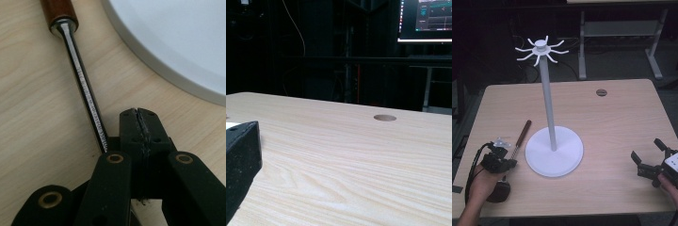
### Estimate the distance that separates the surface at column 52, row 106 and the thin metal shaft at column 84, row 85.
(a) 0.166 m (b) 0.076 m (c) 0.016 m (d) 0.035 m
(d)

### Tell me the distance from the viewpoint to the thin metal shaft at column 84, row 85.
(a) 0.090 m (b) 0.176 m (c) 0.046 m
(a)

### Give the 3D distance separating the surface at column 65, row 62 and the surface at column 205, row 51.
(a) 0.023 m (b) 0.045 m (c) 0.084 m (d) 0.012 m
(c)

### Is it more than 0.06 m from the camera to the surface at column 65, row 62?
(a) Yes (b) No
(a)

